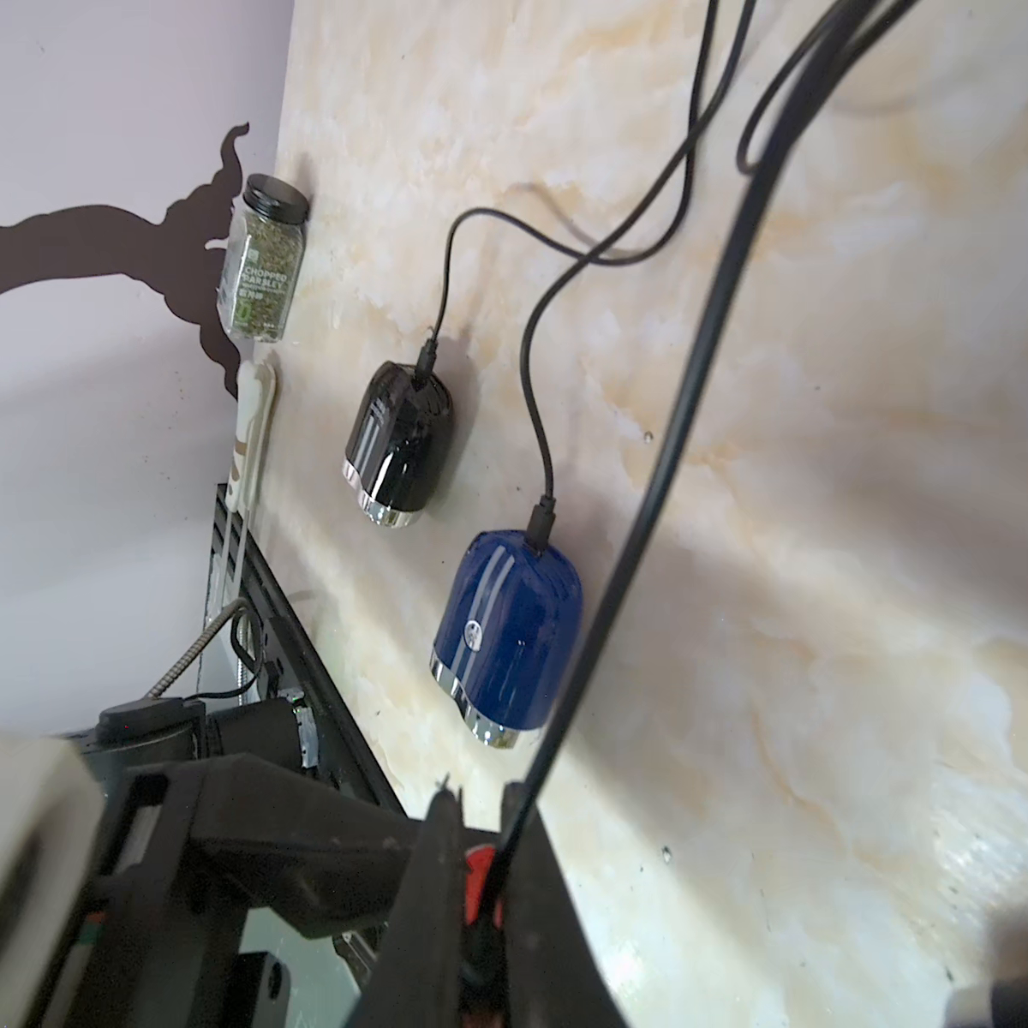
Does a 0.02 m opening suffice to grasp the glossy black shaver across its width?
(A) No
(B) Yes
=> A
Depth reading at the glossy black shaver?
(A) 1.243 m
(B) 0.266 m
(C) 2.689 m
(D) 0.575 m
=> B
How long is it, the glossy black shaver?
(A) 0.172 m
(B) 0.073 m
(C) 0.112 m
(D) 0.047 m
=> B
